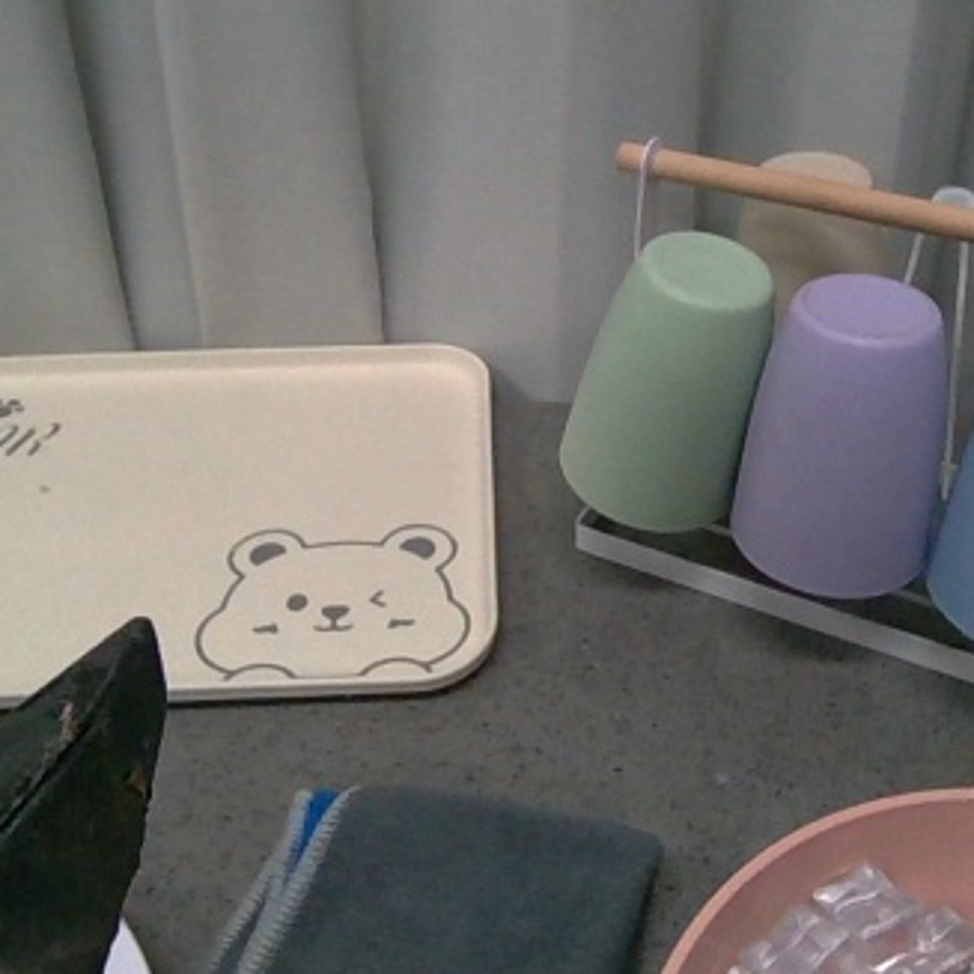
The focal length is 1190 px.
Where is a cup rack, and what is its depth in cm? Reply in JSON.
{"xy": [901, 624], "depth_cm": 48.2}
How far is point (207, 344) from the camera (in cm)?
68.2
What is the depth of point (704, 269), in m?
0.452
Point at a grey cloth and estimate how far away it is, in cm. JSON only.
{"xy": [424, 936], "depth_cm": 36.6}
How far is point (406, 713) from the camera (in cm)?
47.0
